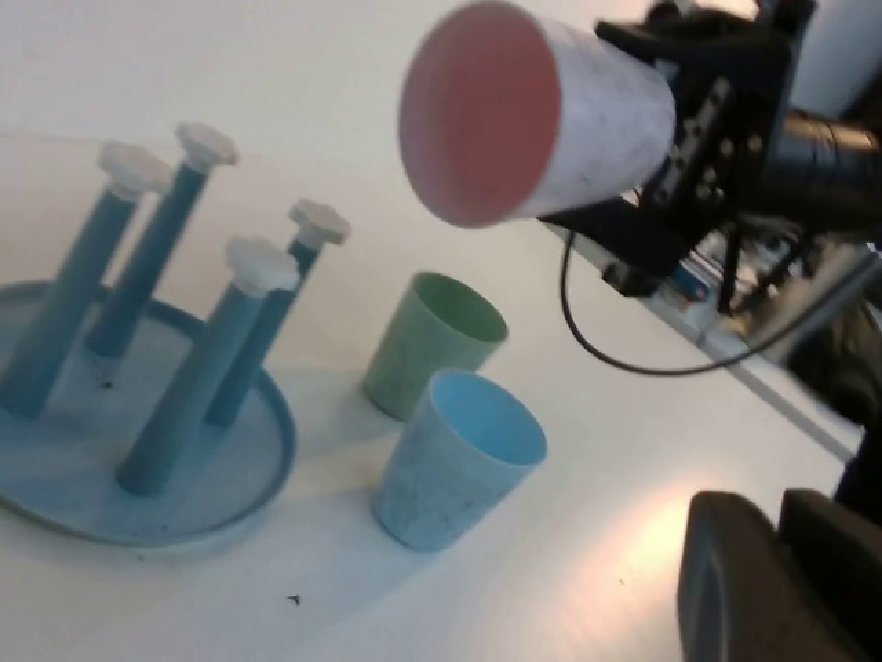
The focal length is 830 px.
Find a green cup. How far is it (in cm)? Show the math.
Position in the image: (434, 337)
Endpoints: (400, 420), (470, 288)
Apparent span = sqrt((470 - 400)**2 + (420 - 288)**2) = 149 px
Actual span ~ 10.6 cm
Depth = focal length * actual span / apparent span = 830 * 10.6 / 149 = 59.0 cm
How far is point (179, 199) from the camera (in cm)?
41.6
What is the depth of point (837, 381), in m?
1.291
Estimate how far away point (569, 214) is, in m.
0.342
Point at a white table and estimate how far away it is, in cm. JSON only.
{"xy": [620, 455], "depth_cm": 74.8}
